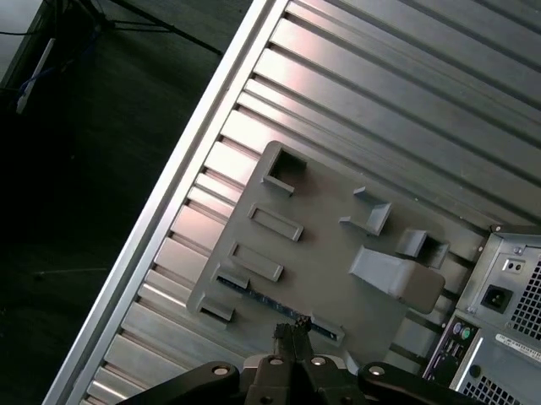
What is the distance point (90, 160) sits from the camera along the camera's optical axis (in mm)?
1195

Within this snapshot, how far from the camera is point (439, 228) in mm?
369

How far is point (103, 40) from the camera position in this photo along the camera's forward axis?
1.22 m

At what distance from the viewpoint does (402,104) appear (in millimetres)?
375

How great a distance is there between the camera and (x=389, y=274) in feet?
0.82

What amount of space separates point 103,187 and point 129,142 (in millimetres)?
188

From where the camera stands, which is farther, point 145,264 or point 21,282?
point 21,282

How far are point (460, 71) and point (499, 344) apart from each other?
28.9 centimetres

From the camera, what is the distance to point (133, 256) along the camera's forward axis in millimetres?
367

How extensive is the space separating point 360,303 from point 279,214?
0.13 meters

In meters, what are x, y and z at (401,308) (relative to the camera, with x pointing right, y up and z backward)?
(0.144, -0.111, -0.363)

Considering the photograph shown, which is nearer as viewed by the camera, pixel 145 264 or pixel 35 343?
pixel 145 264

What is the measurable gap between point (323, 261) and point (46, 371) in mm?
1260

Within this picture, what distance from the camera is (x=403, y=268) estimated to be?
0.754 feet

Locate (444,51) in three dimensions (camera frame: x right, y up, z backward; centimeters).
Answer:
(19.9, 17.8, -37.7)

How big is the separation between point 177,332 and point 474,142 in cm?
39.2

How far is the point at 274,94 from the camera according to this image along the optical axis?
376mm

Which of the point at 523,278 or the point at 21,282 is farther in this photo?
the point at 21,282

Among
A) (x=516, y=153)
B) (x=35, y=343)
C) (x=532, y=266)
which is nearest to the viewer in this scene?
(x=532, y=266)

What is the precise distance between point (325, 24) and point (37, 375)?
1409mm

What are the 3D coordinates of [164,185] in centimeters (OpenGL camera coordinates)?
(-11.5, 2.4, -36.9)

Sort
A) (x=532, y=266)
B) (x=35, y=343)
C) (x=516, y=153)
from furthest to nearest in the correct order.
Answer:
(x=35, y=343)
(x=516, y=153)
(x=532, y=266)

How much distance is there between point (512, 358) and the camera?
26.5cm
